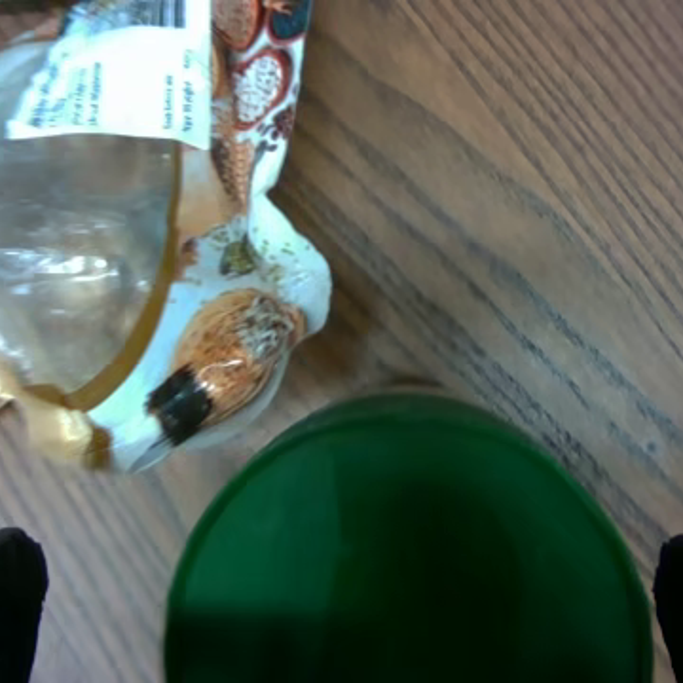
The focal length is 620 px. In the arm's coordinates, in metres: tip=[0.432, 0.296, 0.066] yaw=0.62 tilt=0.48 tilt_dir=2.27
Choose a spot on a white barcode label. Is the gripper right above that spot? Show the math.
White barcode label: at (122, 84)
Where the gripper would land: (361, 565)
Error right in the picture ≈ -0.054 m
Error up in the picture ≈ 0.091 m
Picture right, in the arm's axes = (cos(yaw), sin(yaw)) = (cos(0.62), sin(0.62)) = (0.814, 0.581)
Picture up, in the arm's axes = (-sin(yaw), cos(yaw)) = (-0.581, 0.814)
Move = error right × picture right + error up × picture up = -0.054 × (0.814, 0.581) + 0.091 × (-0.581, 0.814) = (-0.097, 0.043) m
New position = tip + move = (0.432, 0.296) + (-0.097, 0.043) = (0.335, 0.339) m
Distance to move = √((-0.097)² + 0.043²) = 0.106 m
Lined up (within 0.02 m)? 0.106 ≥ 0.02, so no
